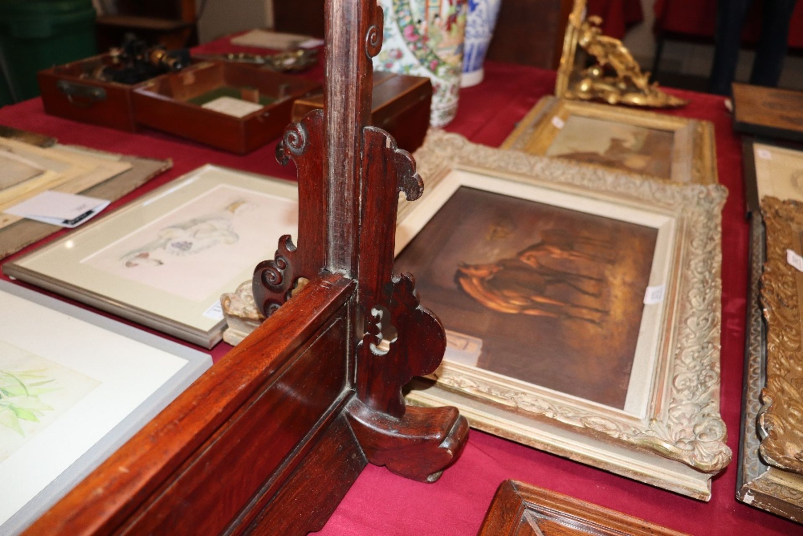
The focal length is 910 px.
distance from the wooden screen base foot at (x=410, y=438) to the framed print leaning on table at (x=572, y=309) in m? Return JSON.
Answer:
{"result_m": 0.37}
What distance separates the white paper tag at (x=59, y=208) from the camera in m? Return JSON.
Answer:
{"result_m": 1.50}
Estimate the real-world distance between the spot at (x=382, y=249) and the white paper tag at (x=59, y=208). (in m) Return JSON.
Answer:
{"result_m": 0.73}
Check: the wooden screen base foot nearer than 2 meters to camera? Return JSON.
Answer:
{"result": true}
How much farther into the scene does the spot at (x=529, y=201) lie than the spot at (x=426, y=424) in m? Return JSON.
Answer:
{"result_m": 0.50}
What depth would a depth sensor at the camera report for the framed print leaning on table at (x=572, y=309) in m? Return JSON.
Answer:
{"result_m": 1.33}
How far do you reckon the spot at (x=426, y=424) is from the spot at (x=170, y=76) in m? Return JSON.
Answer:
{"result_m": 1.09}
